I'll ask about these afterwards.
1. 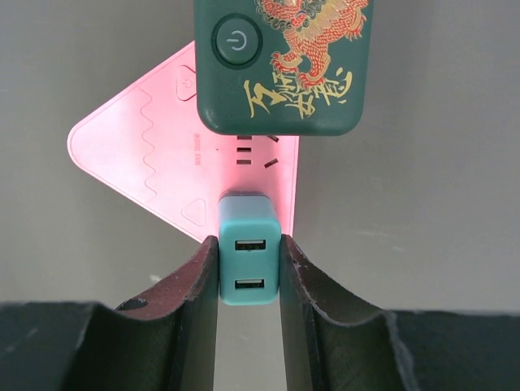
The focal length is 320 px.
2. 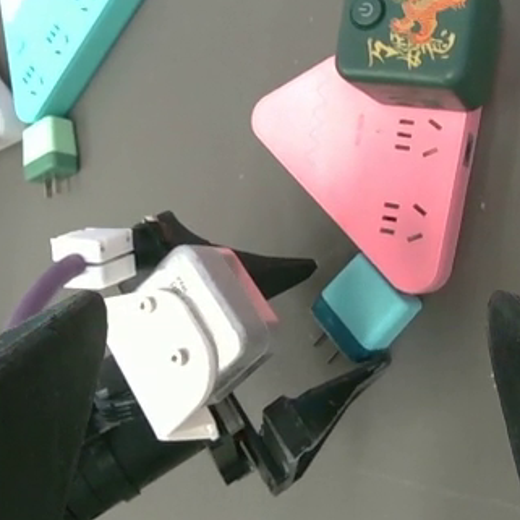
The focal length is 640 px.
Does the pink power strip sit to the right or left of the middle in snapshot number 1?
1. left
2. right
1
